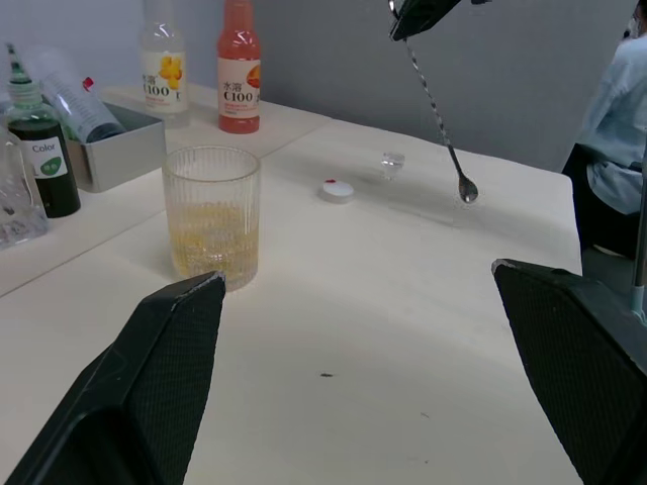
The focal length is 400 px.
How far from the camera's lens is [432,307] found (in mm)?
317

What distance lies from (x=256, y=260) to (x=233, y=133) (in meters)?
0.336

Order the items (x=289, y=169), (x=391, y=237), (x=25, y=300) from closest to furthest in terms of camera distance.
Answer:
(x=25, y=300), (x=391, y=237), (x=289, y=169)

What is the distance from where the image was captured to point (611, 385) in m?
0.061

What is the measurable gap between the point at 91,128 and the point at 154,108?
14.4cm

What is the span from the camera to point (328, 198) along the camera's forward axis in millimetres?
451

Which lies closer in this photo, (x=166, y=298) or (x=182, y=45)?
(x=166, y=298)

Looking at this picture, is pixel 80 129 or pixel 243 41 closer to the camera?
pixel 80 129

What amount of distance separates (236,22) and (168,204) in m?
0.377

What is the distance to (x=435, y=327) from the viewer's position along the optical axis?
11.74 inches

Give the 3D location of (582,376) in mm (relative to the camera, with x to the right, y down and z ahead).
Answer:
(45, 23, 67)

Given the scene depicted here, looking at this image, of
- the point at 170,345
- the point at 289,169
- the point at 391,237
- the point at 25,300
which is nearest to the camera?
the point at 170,345

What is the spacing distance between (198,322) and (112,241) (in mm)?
316

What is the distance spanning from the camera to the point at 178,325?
72mm

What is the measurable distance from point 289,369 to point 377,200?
0.262 m

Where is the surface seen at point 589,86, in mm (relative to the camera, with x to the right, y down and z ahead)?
(399, -232, 586)

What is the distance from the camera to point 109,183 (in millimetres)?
420

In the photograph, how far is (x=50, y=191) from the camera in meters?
0.355

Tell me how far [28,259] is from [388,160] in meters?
0.397

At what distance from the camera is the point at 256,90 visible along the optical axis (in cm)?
59.8

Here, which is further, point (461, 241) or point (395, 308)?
point (461, 241)

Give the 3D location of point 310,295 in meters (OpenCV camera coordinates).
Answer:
(-0.010, 0.043, 0.319)

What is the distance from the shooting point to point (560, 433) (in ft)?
0.244
